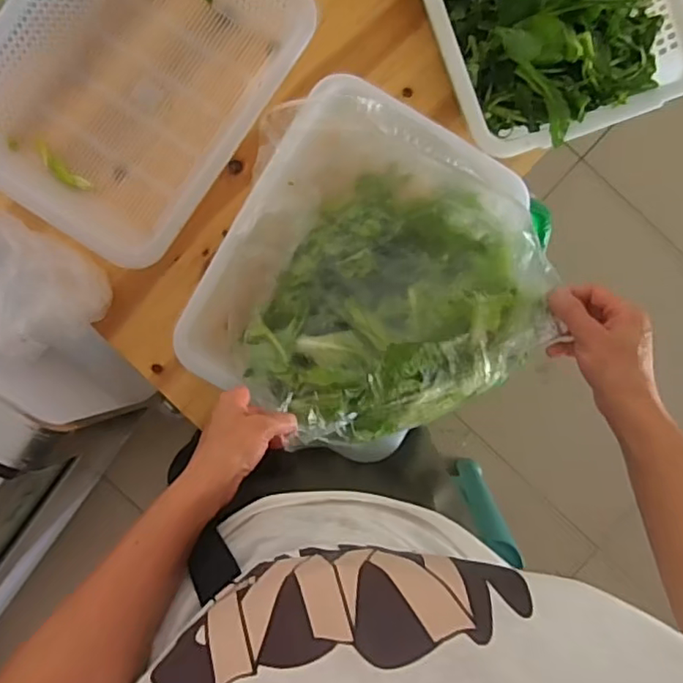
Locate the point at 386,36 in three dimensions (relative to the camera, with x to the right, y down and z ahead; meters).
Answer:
(0.051, -0.348, 0.633)

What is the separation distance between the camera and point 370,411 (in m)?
0.524

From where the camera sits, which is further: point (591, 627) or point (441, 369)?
point (441, 369)

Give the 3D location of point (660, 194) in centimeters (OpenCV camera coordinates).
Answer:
(84.9, -40.0, 157.1)

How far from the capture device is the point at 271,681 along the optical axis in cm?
21.9

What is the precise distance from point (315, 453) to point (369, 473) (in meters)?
0.056

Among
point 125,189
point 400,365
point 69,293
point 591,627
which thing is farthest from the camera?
point 125,189

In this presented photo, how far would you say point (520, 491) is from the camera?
1.281 metres

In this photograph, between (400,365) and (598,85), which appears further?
(598,85)

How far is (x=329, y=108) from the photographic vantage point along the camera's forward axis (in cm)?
53.4

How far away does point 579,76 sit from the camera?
56.6cm

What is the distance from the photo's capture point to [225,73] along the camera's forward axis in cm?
60.8

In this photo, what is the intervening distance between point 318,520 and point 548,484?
0.947m

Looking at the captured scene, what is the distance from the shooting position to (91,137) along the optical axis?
0.596 meters

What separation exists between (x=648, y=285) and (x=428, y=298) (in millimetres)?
1286

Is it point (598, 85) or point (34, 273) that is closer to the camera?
point (34, 273)

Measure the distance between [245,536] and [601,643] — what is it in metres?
0.236

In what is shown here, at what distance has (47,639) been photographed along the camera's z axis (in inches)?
13.11

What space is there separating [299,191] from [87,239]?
207 millimetres

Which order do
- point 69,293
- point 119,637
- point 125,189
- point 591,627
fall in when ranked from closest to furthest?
point 591,627
point 119,637
point 69,293
point 125,189

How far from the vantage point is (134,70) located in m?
0.591

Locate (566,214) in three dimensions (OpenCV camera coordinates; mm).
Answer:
(660, -383, 1728)

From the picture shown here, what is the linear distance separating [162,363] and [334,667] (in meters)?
0.465
